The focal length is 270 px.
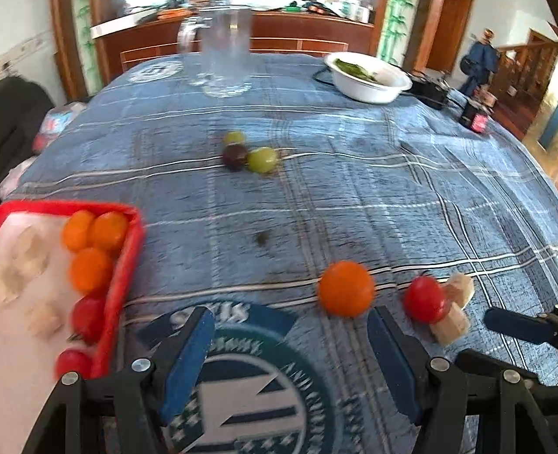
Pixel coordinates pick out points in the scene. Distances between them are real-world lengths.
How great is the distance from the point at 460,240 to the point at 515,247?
3.58 inches

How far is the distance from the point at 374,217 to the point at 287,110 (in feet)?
0.708

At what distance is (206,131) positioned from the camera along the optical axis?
0.283m

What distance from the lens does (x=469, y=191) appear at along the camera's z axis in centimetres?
26.5

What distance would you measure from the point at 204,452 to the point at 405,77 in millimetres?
559

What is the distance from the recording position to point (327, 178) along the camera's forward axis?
10.32 inches

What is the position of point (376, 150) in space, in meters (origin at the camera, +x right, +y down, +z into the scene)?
(0.117, -0.094, 0.303)

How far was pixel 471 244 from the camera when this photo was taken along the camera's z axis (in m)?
0.222

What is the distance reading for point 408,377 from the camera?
0.214 feet

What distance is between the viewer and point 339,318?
6.70 inches

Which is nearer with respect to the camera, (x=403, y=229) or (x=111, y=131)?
(x=403, y=229)

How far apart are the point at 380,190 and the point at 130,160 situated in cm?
26.9

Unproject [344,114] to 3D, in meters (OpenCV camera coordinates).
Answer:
(0.081, -0.143, 0.313)

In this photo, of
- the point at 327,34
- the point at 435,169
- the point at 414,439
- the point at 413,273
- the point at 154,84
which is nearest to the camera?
the point at 414,439

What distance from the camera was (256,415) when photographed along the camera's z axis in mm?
127

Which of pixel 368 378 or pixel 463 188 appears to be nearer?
pixel 368 378

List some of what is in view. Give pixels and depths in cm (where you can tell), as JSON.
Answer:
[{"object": "red tray", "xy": [127, 268], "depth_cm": 15.5}, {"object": "red tomato", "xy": [425, 299], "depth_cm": 15.5}, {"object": "glass mug", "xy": [225, 54]}]

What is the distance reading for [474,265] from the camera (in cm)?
20.2
